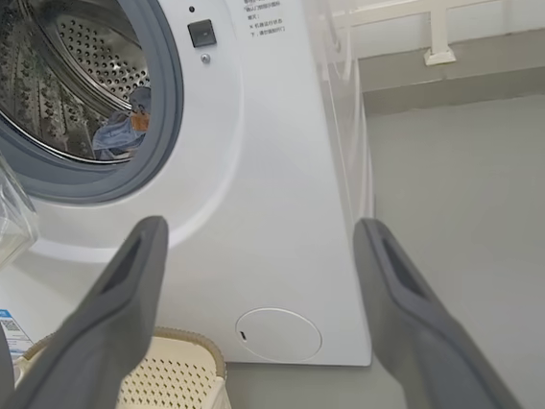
Input: Check which of the spot at x=272, y=175 and the spot at x=445, y=108 is farther from the camera.
Output: spot at x=445, y=108
Input: Looking at this photo, is the spot at x=82, y=36 or the spot at x=146, y=159 farther from where the picture was taken?
Output: spot at x=82, y=36
Input: Is the spot at x=419, y=141 out past 20 inches from the camera?
Output: yes
